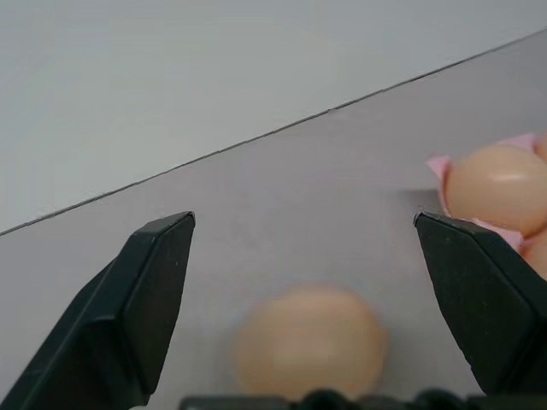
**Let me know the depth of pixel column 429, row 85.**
around 24.0 cm

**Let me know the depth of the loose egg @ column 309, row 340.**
around 9.6 cm

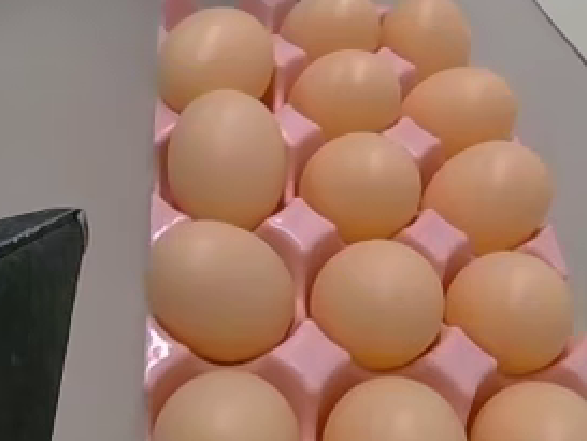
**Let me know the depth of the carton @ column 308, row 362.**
around 24.0 cm

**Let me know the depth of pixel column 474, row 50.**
around 41.2 cm

